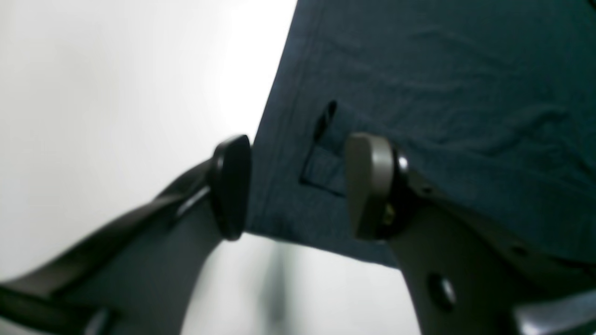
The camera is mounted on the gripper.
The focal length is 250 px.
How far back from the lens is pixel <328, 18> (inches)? That's 8.7 inches.
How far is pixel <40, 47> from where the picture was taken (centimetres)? 16.3 centimetres from the camera.
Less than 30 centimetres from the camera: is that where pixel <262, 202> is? Yes
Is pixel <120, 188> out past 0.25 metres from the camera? No
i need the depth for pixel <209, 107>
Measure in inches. Estimated at 7.0 inches.
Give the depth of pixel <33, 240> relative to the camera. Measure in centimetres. Around 14.7 centimetres.
